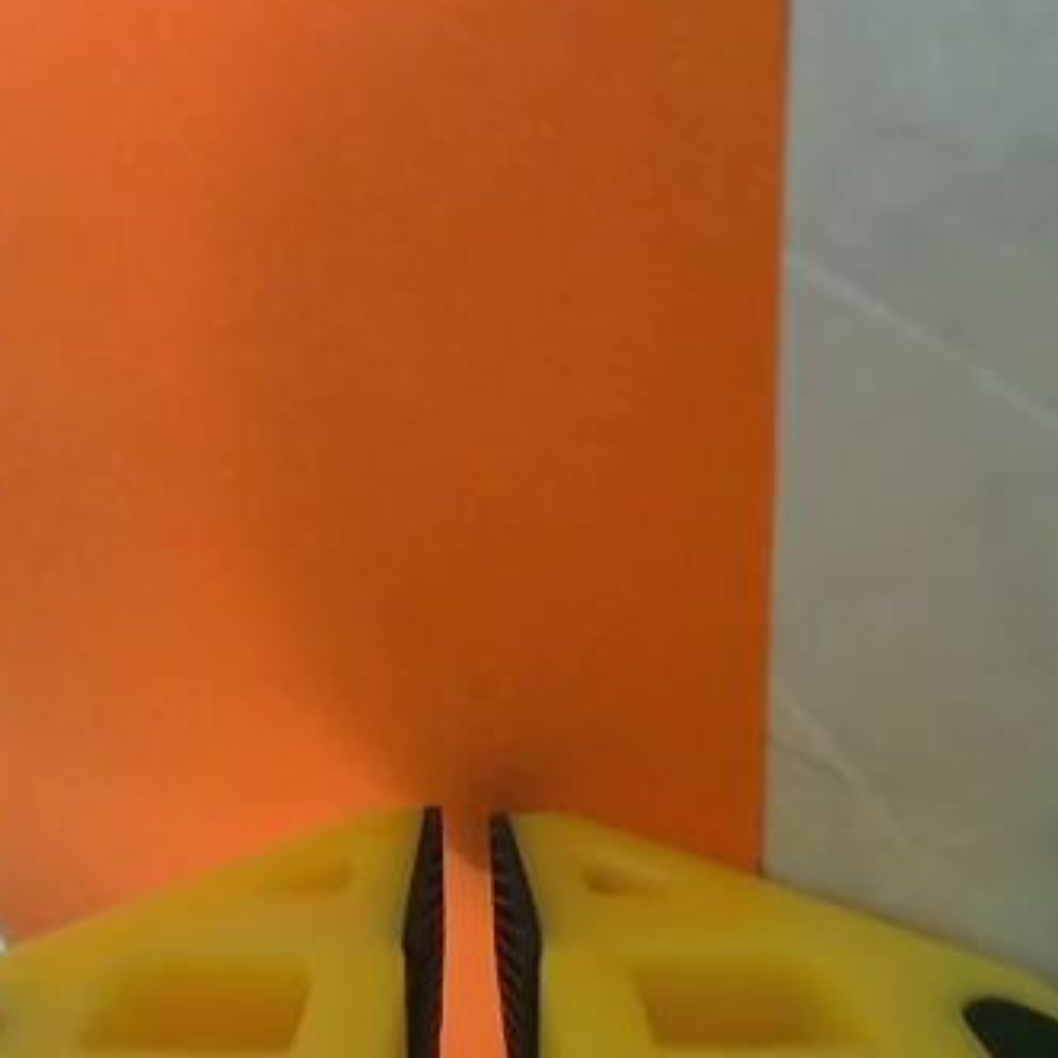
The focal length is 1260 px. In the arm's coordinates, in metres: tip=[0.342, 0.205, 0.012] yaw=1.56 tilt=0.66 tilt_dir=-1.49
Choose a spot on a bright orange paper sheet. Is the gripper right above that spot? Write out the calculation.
Bright orange paper sheet: at (224, 329)
Where the gripper would land: (484, 859)
Gap right in the picture ≈ -0.016 m
Gap up in the picture ≈ 0.041 m
Picture right, in the arm's axes = (cos(yaw), sin(yaw)) = (cos(1.56), sin(1.56)) = (0.011, 1.000)
Picture up, in the arm's axes = (-sin(yaw), cos(yaw)) = (-1.000, 0.011)
Move = gap right * picture right + gap up * picture up = -0.016 * (0.011, 1.000) + 0.041 * (-1.000, 0.011) = (-0.041, -0.016) m
Target = tip + move = (0.342, 0.205) + (-0.041, -0.016) = (0.301, 0.189) m
Length of the move = sqrt((-0.041)^2 + (-0.016)^2) = 0.044 m
Lined up (within 0.02 m)? 0.044 >= 0.02, so no
